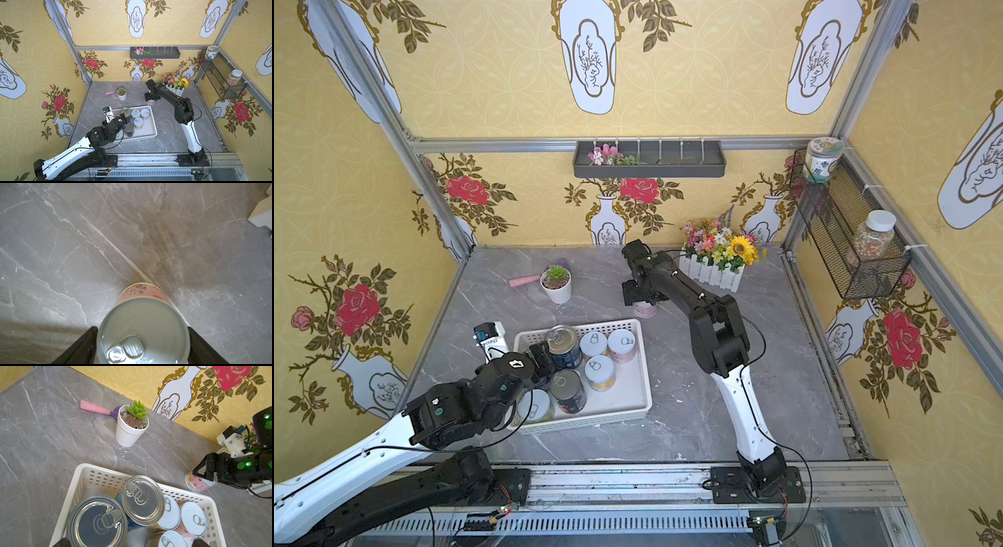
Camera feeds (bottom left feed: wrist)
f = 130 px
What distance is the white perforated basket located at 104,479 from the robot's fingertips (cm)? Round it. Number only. 20
